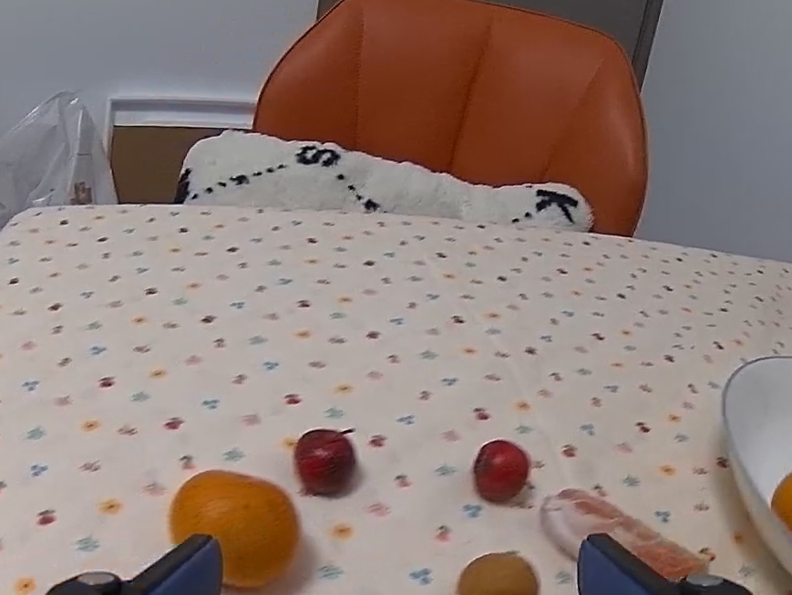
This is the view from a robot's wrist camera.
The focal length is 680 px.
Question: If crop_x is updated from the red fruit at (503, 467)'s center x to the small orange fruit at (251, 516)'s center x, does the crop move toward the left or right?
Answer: left

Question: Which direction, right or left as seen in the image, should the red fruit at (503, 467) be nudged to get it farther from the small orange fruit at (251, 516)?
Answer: right

